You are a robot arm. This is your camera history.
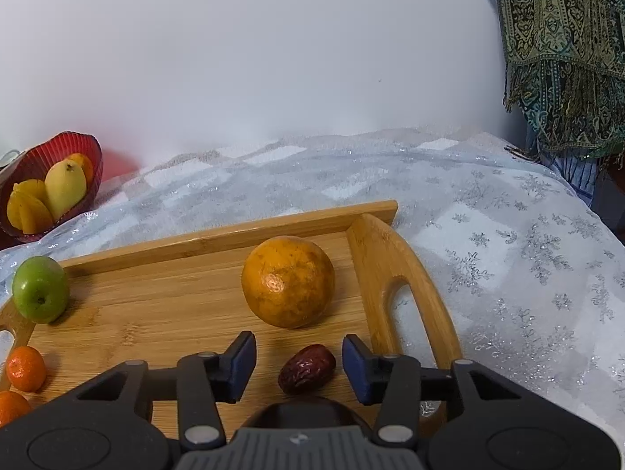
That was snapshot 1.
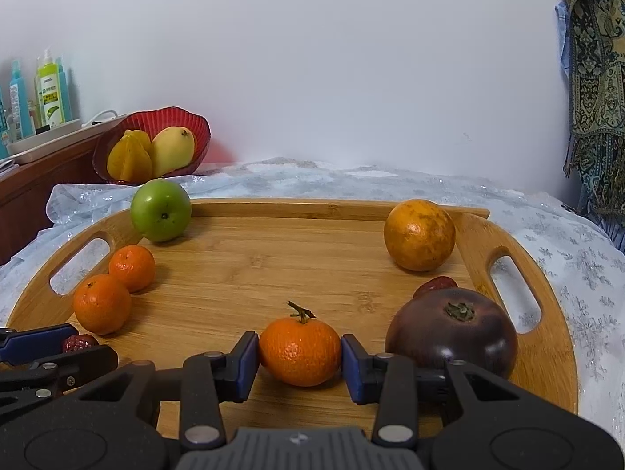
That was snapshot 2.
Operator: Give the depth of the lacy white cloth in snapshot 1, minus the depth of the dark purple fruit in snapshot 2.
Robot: 7.4 cm
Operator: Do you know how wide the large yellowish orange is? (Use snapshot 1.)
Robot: 5.3 cm
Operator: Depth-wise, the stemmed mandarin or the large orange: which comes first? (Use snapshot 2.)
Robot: the stemmed mandarin
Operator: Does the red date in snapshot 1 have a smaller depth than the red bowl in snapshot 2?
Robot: yep
